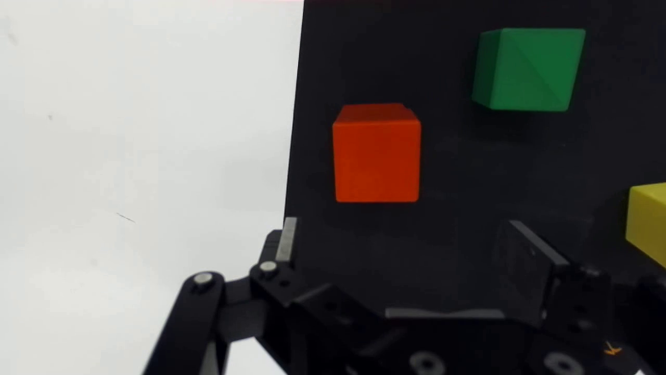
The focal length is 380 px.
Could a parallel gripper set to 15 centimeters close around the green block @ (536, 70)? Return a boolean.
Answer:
true
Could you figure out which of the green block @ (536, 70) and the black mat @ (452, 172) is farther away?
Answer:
Of the green block @ (536, 70) and the black mat, the more remote from the camera is the black mat.
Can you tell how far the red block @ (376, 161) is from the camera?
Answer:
The range from the camera to the red block @ (376, 161) is 22.0 centimeters.
